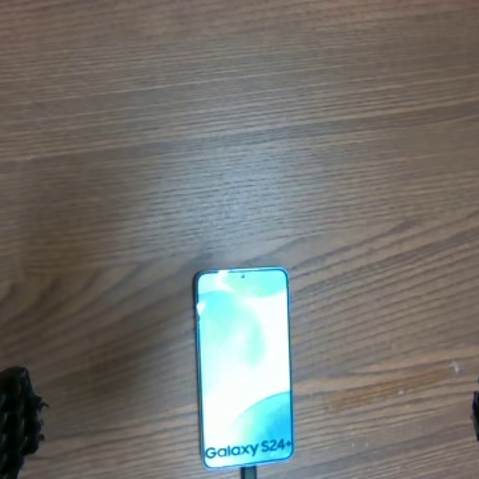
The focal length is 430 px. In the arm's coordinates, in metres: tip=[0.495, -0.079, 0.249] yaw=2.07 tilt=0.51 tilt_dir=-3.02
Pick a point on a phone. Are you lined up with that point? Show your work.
Phone: pixel (241, 300)
Spot straight below the gripper: (178, 288)
Error right in the image ~ 0.050 m
Error up in the image ~ -0.009 m
Image right, in the arm's axes = (cos(yaw), sin(yaw)) = (cos(2.07), sin(2.07)) = (-0.479, 0.878)
Image up, in the arm's axes = (-sin(yaw), cos(yaw)) = (-0.878, -0.479)
Move = error right * image right + error up * image up = 0.050 * (-0.479, 0.878) + (-0.009) * (-0.878, -0.479) = (-0.016, 0.048) m
Target = tip + move = (0.495, -0.079) + (-0.016, 0.048) = (0.479, -0.031) m
Distance to move = sqrt((-0.016)**2 + 0.048**2) = 0.051 m
Lined up (within 0.02 m)? 0.051 >= 0.02, so no
